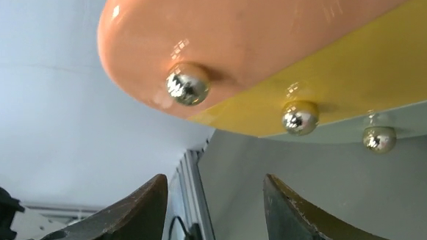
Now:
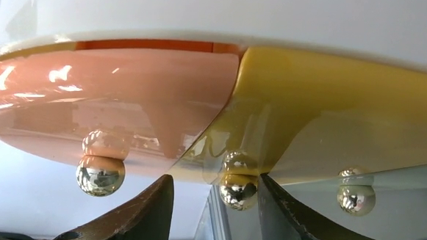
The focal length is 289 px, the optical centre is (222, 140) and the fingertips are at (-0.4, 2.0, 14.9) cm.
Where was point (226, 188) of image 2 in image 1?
[291, 113]
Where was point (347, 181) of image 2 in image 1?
[374, 122]
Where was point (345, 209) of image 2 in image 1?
[370, 147]
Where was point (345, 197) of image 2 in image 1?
[371, 137]
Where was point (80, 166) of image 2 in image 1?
[171, 77]
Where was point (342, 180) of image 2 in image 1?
[370, 121]
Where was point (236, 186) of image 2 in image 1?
[299, 113]
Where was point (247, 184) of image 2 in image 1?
[309, 111]
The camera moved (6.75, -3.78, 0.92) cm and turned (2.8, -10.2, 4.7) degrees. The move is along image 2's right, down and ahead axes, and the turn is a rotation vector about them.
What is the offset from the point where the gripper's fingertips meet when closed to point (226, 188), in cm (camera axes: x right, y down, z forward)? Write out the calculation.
Match in image 1: (291, 113)
Lens distortion: small
Corrected for the turn = (291, 113) rotated by (-2.8, 10.2, -4.7) degrees = (346, 118)
Shift in x = 346 - 226 = 120 px
Pixels from centre = 346 - 222 = 124 px
Depth = (focal length * move right - pixels from centre * move ahead) / shift = (289 * 6.75 - 124 * 0.92) / 120 = (1950.75 - 114.08) / 120 = 1836.67 / 120 = 15.3 cm
Right of the camera = (x - centre x) * depth / focal length = (226 - 222) * 15.3 / 289 = 0.2 cm
Down from the camera = (y - centre y) * depth / focal length = (188 - 140) * 15.3 / 289 = 2.5 cm
From the fingertips = (right, down, depth) - fingertips = (0.2, 2.5, 15.3) - (-0.4, 2.0, 14.9) = (0.6, 0.5, 0.4) cm
Would the fingertips close on that exact spot? yes
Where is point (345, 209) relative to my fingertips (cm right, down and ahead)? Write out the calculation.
Match in image 1: (370, 147)
Lens distortion: small
Corrected for the turn = (370, 147) rotated by (-2.8, 10.2, -4.7) degrees = (443, 147)
Shift in x = 443 - 345 = 98 px
Pixels from centre = 443 - 222 = 221 px
Depth = (focal length * move right - pixels from centre * move ahead) / shift = (289 * 6.75 - 221 * 0.92) / 98 = (1950.75 - 203.32) / 98 = 1747.43 / 98 = 17.8 cm
Right of the camera = (x - centre x) * depth / focal length = (345 - 222) * 17.8 / 289 = 7.6 cm
Down from the camera = (y - centre y) * depth / focal length = (209 - 140) * 17.8 / 289 = 4.2 cm
From the fingertips = (right, down, depth) - fingertips = (7.6, 4.2, 17.8) - (-0.4, 2.0, 14.9) = (8.0, 2.2, 2.9) cm
Would the fingertips close on that exact spot? no
